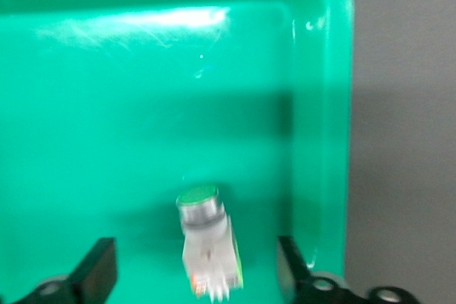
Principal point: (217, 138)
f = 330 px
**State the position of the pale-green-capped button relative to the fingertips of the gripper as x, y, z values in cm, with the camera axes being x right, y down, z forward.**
0.5, -0.3, 2.6

